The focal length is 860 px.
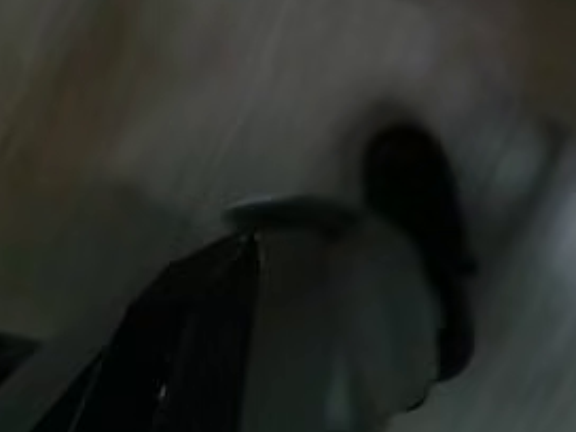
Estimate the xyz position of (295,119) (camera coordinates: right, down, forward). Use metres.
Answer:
(0.006, -0.070, 0.631)

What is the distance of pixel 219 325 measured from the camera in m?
0.097

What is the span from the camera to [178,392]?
8.7 cm

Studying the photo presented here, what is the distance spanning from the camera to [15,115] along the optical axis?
70.9cm

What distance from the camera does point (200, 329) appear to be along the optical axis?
0.300 feet

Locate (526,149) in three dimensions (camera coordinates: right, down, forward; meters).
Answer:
(0.167, -0.046, 0.587)

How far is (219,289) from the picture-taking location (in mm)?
95

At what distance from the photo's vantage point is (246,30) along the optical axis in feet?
2.078

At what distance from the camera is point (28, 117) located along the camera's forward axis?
2.314ft

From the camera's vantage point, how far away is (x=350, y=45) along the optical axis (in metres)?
0.608

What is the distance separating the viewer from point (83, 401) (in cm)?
8.0

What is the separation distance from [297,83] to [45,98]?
0.203 meters

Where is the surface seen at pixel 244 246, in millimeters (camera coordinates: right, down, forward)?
(-5, 4, 110)
